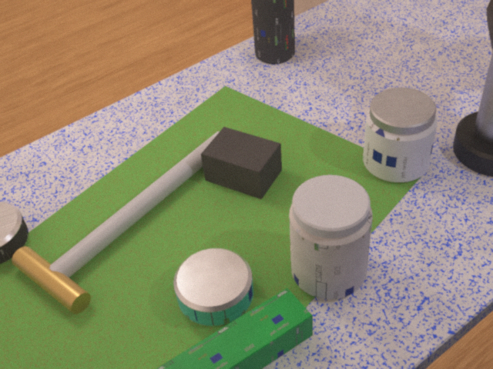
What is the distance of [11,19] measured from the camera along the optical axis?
283.8 centimetres

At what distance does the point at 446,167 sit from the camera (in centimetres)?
81.6

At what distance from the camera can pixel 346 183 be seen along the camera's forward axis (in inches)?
25.34

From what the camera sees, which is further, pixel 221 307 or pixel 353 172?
pixel 353 172

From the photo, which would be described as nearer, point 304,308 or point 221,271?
point 304,308

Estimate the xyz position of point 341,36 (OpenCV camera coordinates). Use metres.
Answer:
(0.160, -0.250, 1.056)

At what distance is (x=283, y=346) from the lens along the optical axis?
2.057 feet

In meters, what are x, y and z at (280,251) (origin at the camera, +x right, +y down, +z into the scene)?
(0.040, 0.079, 0.735)

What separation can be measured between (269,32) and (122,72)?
1.60 m

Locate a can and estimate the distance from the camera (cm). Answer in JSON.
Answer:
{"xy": [213, 287], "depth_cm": 66.3}

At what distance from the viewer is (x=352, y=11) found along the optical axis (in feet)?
3.65

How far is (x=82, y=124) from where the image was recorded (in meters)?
0.94

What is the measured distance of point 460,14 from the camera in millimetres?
1079

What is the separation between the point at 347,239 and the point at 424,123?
209mm

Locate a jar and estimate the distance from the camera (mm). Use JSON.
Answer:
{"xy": [330, 236], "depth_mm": 608}

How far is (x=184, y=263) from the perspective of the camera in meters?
0.69

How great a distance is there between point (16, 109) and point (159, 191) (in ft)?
5.75

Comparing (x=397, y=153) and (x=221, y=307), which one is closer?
(x=221, y=307)

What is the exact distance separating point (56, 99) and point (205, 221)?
176.8cm
